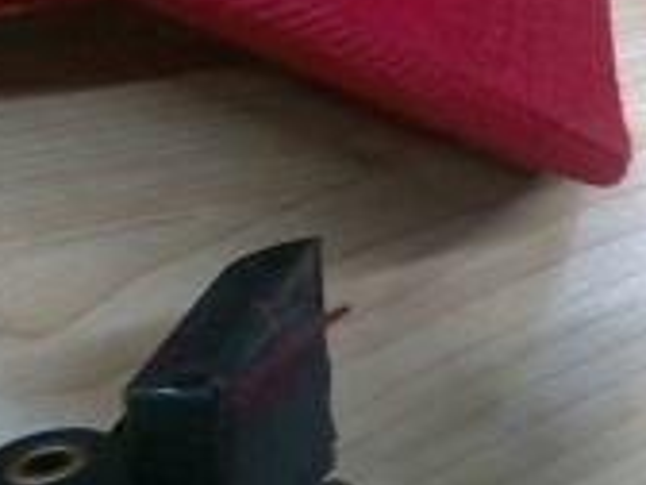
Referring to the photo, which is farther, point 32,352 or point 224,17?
point 32,352

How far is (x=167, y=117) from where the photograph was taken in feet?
0.528

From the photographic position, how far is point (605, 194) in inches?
5.93

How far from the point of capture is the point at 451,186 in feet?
0.500

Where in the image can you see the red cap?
(436, 28)

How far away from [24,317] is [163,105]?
4.5cm

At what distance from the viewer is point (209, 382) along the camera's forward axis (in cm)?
7.0

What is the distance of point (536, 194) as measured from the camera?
15.1 centimetres

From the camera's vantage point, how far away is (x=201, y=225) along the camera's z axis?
150 mm

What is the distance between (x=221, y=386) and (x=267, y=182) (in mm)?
86

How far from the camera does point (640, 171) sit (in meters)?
0.153

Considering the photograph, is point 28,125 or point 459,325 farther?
point 28,125

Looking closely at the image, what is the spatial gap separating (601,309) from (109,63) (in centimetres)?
10.2

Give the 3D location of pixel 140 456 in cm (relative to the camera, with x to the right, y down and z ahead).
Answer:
(-1.5, 1.8, 7.2)

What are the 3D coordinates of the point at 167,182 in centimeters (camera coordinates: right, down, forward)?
(-2.6, -1.0, 15.4)

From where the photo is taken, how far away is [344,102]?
16.2 centimetres

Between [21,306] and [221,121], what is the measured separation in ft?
0.153

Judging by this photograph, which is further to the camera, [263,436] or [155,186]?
[155,186]
